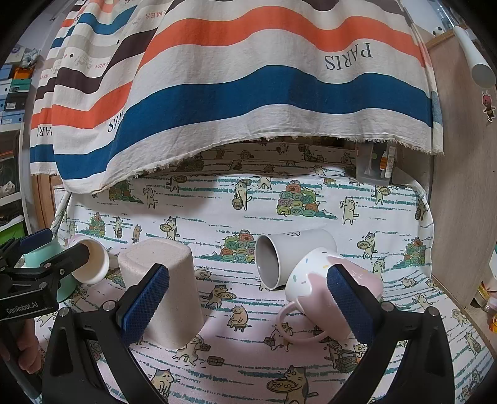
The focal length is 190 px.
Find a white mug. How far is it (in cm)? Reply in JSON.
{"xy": [278, 253], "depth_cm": 23.6}
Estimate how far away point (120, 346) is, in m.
0.042
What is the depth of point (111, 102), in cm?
30.3
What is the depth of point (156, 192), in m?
0.359
